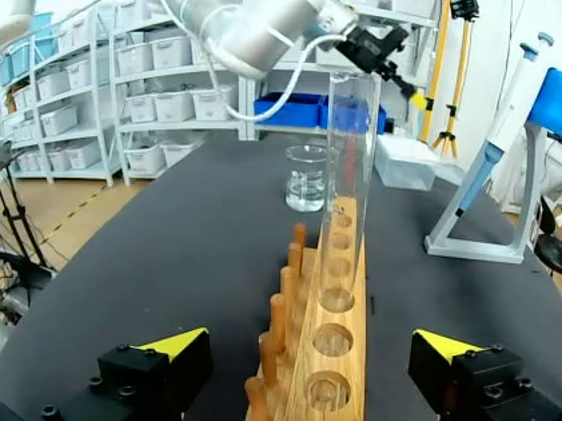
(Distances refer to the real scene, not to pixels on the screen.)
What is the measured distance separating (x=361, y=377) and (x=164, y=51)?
7.328 ft

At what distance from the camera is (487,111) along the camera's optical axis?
6.080 ft

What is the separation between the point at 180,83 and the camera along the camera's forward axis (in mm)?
2255

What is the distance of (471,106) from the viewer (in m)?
1.876

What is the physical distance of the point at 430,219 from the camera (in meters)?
0.400

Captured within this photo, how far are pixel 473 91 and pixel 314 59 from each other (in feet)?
4.515

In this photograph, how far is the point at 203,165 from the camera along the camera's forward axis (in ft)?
1.926

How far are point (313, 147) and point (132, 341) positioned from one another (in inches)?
13.66

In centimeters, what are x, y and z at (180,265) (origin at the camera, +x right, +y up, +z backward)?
(-11.9, -6.2, -31.3)

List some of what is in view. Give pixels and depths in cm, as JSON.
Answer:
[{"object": "test tube", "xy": [350, 143], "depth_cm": 10.8}]

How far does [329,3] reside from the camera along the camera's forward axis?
37.7cm

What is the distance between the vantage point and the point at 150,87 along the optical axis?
231.6 centimetres

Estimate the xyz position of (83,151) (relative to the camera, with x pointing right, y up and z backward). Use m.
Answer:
(-2.055, 0.644, -2.349)

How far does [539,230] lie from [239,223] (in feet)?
5.213

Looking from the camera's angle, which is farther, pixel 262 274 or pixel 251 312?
pixel 262 274

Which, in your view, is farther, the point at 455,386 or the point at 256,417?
the point at 256,417

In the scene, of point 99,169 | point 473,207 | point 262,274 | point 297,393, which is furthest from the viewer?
point 99,169

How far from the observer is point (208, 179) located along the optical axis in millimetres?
518
